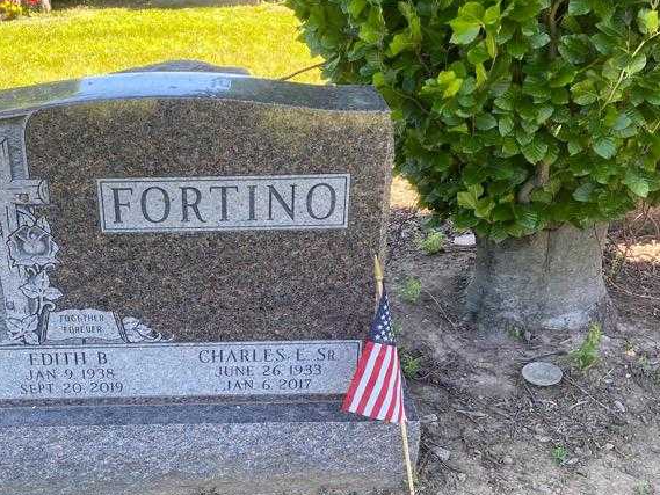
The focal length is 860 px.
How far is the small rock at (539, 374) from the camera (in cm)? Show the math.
Opposite edges: (520, 374), (563, 374)
Actual size ≈ 19.3 cm
Apparent size = 563 - 520 = 43 px
Depth = focal length · actual size / apparent size = 860 · 19.3 / 43 = 386.0 cm
